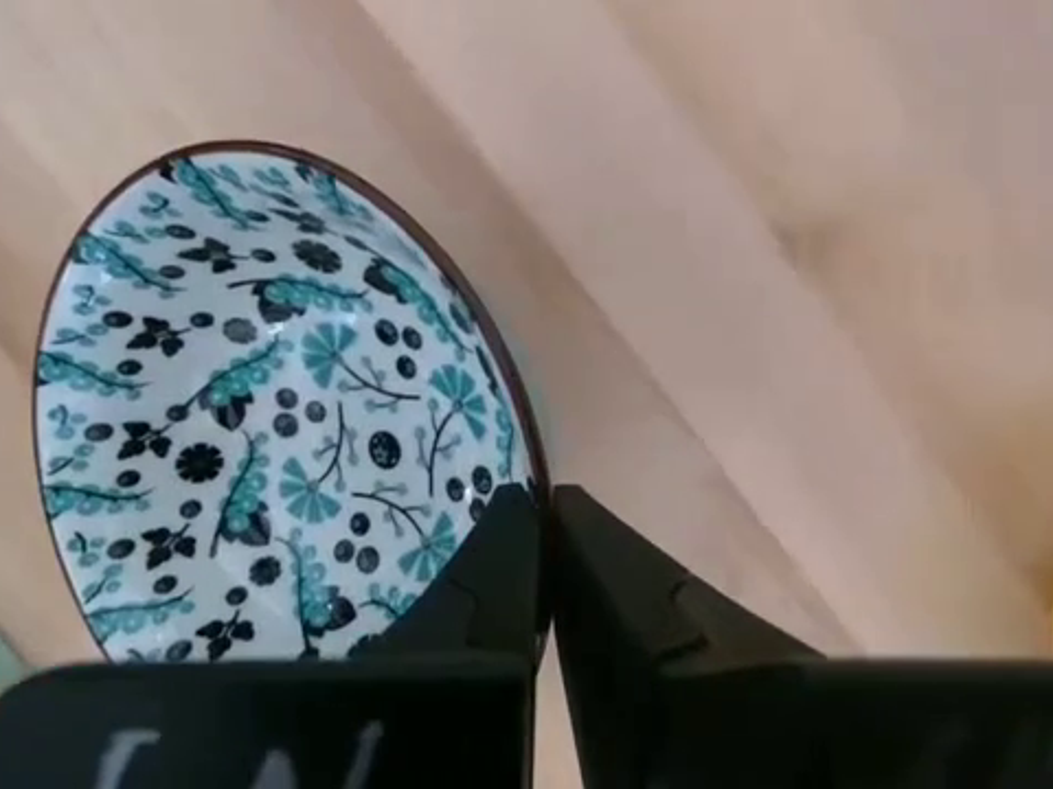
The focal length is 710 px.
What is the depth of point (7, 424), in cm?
20.5
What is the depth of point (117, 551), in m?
0.154
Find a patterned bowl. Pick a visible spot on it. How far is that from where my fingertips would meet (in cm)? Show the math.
Where the fingertips would meet: at (548, 526), depth: about 11.0 cm
Patterned bowl: at (284, 406), depth: about 16.7 cm
Ahead = object depth - fingertip depth = 16.7 - 11.0 = 5.7 cm
Right of the fingertips: about -5.7 cm
Down from the fingertips: about -1.8 cm
Distance = sqrt(ahead^2 + right^2 + down^2) = sqrt(5.7^2 + (-5.7)^2 + (-1.8)^2) = 8.3 cm
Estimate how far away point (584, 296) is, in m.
0.190
